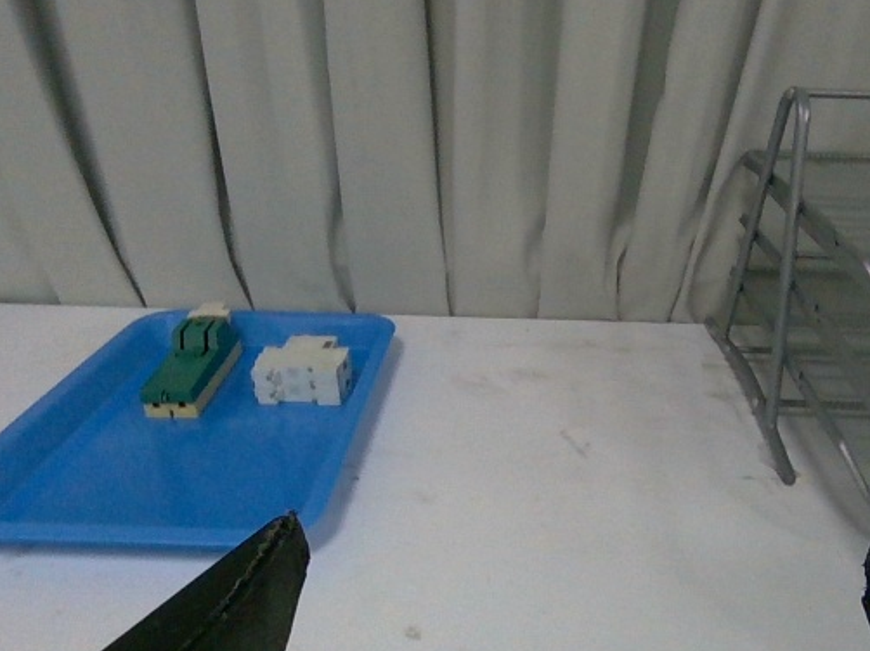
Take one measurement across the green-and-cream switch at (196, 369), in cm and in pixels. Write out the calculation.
Physical size ~ 5.6 cm
Edge pixels: (169, 353), (221, 384)
Apparent size = sqrt((221 - 169)**2 + (384 - 353)**2) = 61 px
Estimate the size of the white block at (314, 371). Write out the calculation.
Physical size ~ 8.3 cm
Edge pixels: (252, 371), (350, 371)
Apparent size = 350 - 252 = 98 px
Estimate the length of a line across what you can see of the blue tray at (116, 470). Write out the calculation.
Physical size ~ 27.2 cm
Edge pixels: (2, 431), (357, 431)
Apparent size = 357 - 2 = 355 px
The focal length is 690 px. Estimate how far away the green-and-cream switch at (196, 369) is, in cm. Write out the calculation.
Distance from the camera = focal length * physical size / apparent size = 690 * 5.6 / 61 = 63.3 cm
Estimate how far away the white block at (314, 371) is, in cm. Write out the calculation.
Distance from the camera = focal length * physical size / apparent size = 690 * 8.3 / 98 = 58.4 cm
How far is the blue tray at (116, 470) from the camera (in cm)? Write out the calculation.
Distance from the camera = focal length * physical size / apparent size = 690 * 27.2 / 355 = 52.9 cm
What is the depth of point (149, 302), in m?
0.759
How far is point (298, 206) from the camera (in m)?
0.688
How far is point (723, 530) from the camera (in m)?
0.482
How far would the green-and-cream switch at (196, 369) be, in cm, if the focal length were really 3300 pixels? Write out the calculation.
Distance from the camera = focal length * physical size / apparent size = 3300 * 5.6 / 61 = 303.0 cm
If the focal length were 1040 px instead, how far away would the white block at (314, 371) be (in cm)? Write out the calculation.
Distance from the camera = focal length * physical size / apparent size = 1040 * 8.3 / 98 = 88.1 cm
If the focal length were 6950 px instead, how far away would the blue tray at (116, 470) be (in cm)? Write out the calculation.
Distance from the camera = focal length * physical size / apparent size = 6950 * 27.2 / 355 = 532.5 cm
